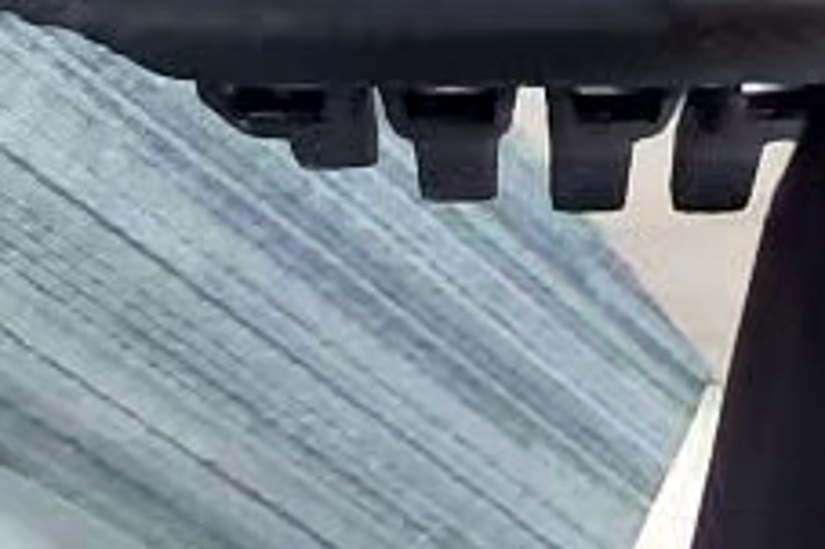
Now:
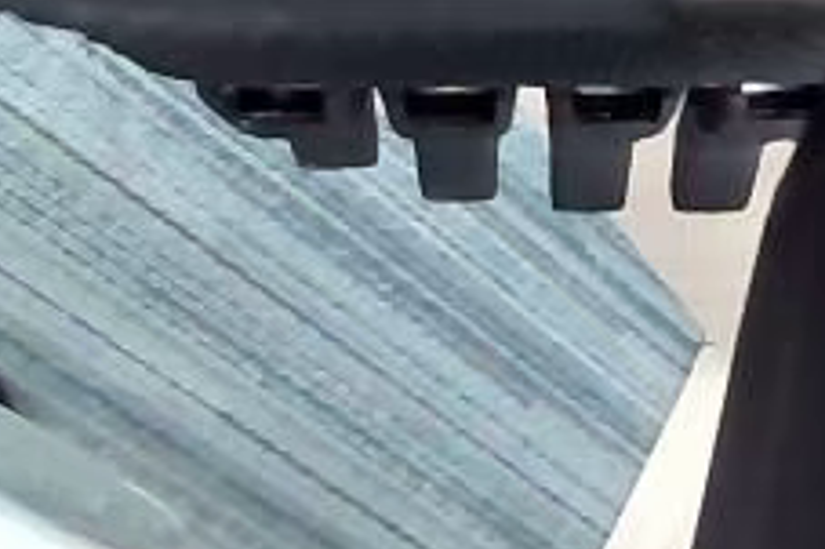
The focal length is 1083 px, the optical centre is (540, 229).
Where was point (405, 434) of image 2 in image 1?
[399, 482]
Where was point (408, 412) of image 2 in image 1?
[402, 457]
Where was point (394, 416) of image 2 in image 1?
[388, 463]
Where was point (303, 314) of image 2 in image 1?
[292, 353]
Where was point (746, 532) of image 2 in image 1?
on the gripper
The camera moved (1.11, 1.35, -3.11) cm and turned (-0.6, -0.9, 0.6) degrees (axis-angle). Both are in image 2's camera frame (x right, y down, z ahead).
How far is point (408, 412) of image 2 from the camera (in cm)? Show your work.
In image 1: (402, 457)
Lens distortion: small
Corrected for the turn = (402, 457) rotated by (0.6, 0.9, -0.6) degrees = (422, 446)
Parallax in y = 446 − 412 = 34 px
Pixels from centre = 446 − 229 = 217 px
Depth = (focal length × move down − pixels from centre × move ahead) ÷ parallax = (1083 × 1.35 − 217 × (-3.11)) ÷ 34 = (1462.05 − (-674.87)) ÷ 34 = 2136.92 ÷ 34 = 62.9 cm
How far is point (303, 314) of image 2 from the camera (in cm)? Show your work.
In image 1: (292, 353)
Lens distortion: small
Corrected for the turn = (292, 353) rotated by (0.6, 0.9, -0.6) degrees = (311, 344)
Parallax in y = 344 − 314 = 30 px
Pixels from centre = 344 − 229 = 115 px
Depth = (focal length × move down − pixels from centre × move ahead) ÷ parallax = (1083 × 1.35 − 115 × (-3.11)) ÷ 30 = (1462.05 − (-357.65)) ÷ 30 = 1819.7 ÷ 30 = 60.7 cm
